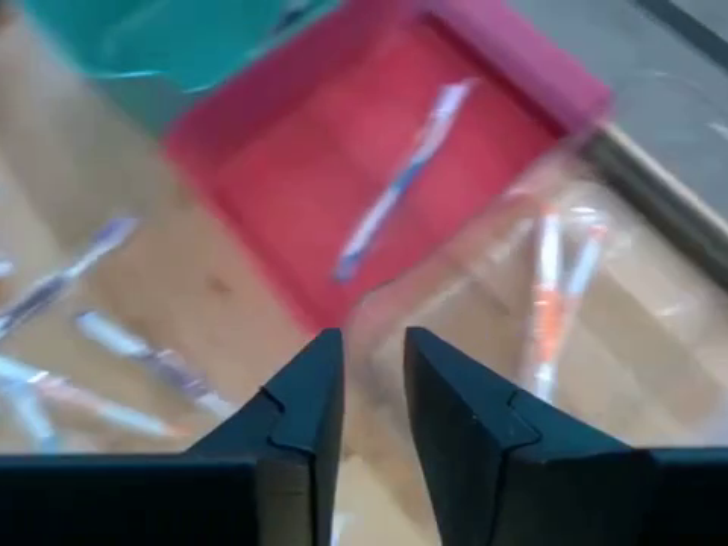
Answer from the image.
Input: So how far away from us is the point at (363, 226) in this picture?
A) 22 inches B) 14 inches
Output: B
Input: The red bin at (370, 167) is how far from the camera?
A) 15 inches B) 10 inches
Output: A
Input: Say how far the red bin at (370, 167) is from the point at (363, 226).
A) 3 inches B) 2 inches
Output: B
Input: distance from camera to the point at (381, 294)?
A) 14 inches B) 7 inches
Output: A
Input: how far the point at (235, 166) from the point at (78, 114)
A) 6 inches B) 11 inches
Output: A
